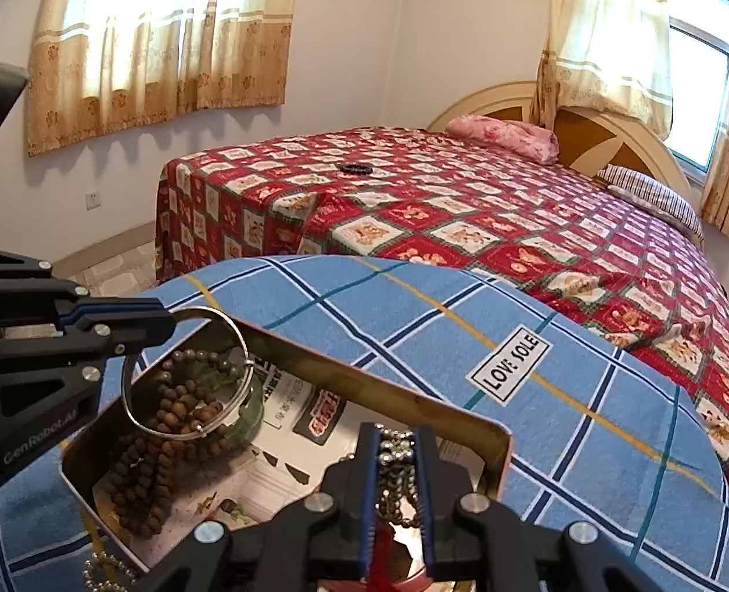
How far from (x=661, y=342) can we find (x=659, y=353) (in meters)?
0.027

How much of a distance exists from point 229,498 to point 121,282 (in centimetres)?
167.5

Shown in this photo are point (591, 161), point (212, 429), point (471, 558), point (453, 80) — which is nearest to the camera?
point (471, 558)

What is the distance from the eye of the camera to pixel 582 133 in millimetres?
1704

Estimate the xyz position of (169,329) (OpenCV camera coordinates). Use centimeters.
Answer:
(-9.8, 1.4, 15.8)

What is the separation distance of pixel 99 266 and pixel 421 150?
168.8 centimetres

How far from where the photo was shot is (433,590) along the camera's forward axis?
0.125m

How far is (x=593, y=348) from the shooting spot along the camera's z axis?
286mm

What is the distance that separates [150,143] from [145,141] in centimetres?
3.6

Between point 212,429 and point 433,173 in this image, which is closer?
point 212,429

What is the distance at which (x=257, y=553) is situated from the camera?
57 mm

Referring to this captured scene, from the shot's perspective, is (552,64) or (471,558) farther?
(552,64)

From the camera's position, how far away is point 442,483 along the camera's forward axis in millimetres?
78

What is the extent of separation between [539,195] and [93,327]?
3.473 ft

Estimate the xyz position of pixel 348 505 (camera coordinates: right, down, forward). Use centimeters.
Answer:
(-0.4, 4.7, 7.0)

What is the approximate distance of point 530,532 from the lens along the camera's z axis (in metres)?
0.058

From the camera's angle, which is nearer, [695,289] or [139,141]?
[695,289]

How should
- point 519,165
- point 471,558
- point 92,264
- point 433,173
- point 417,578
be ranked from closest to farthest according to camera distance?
point 471,558 → point 417,578 → point 433,173 → point 519,165 → point 92,264

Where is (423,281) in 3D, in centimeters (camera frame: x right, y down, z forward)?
(5.8, -1.5, 35.1)

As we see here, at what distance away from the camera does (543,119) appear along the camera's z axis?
1.811m

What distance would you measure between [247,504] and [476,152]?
1.615 m

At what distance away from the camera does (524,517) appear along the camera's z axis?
6.30 inches

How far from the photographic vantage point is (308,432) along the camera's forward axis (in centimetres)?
20.7
